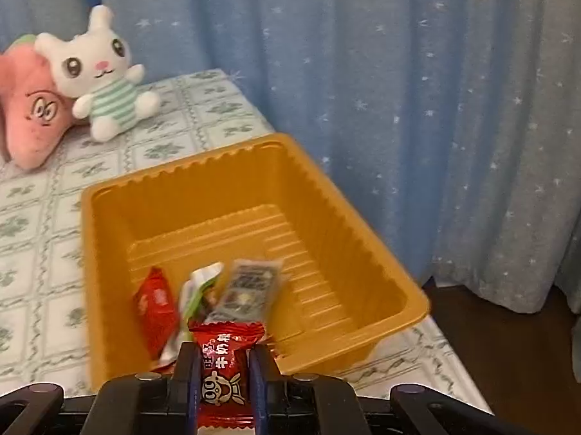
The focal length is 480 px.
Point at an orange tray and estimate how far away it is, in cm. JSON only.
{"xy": [255, 198], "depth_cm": 49.5}
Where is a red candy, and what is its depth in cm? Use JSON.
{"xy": [223, 342], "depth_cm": 14.2}
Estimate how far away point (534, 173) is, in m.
0.96
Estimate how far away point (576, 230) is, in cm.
104.8
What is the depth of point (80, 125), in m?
0.74
